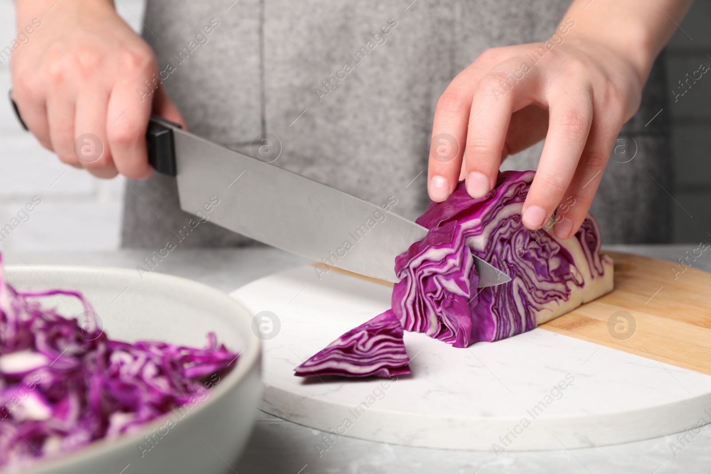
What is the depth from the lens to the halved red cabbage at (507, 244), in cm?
58.4
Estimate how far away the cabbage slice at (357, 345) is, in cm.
52.4
